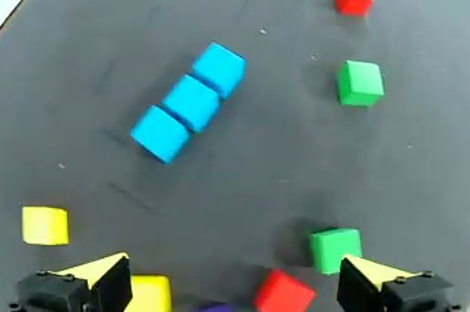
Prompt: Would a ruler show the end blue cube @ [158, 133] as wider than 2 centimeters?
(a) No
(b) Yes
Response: b

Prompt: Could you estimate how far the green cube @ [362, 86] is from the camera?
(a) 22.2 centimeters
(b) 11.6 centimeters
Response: a

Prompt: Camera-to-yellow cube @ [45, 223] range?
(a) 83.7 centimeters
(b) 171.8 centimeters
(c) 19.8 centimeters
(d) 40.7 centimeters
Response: c

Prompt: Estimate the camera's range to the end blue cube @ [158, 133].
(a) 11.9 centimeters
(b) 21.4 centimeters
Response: b

